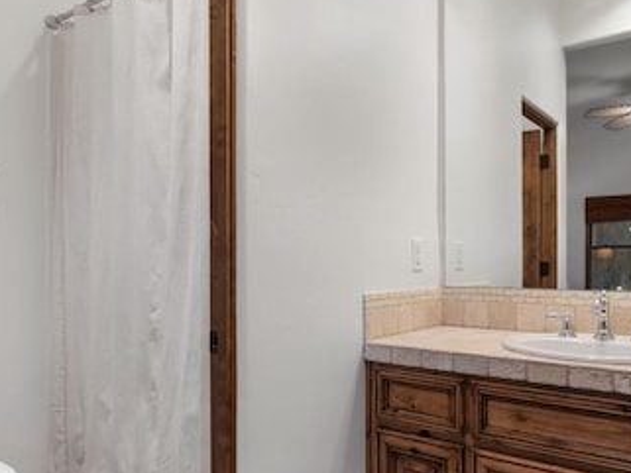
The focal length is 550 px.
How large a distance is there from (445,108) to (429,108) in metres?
0.08

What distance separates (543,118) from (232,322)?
135cm

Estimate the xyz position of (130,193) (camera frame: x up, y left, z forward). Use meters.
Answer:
(0.16, 0.69, 2.09)

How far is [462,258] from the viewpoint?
2.06m

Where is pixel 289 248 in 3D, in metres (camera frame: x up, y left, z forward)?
(-0.03, 0.06, 1.44)

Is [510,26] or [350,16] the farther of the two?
[510,26]

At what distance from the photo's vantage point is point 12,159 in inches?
93.3

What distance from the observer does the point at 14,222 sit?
2365 mm

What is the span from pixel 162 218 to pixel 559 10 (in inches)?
61.7

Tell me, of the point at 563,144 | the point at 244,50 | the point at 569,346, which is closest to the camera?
the point at 244,50

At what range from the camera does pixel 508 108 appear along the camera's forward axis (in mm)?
2023

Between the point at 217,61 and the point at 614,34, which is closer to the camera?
the point at 217,61

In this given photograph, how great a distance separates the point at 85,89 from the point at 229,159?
4.24 feet

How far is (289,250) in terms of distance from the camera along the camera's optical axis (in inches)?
56.5

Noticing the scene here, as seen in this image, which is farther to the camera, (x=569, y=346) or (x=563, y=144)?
(x=563, y=144)

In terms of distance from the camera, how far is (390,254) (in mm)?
1809

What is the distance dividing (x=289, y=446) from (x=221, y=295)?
45 cm

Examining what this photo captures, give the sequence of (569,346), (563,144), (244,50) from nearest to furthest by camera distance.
1. (244,50)
2. (569,346)
3. (563,144)

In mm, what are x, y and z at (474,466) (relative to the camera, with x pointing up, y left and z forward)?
(-624, -433, 1426)

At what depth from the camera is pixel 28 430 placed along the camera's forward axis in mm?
2348

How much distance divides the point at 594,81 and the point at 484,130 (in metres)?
0.40

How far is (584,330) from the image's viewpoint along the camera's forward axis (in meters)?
1.78

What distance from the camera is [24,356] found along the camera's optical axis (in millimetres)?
2367
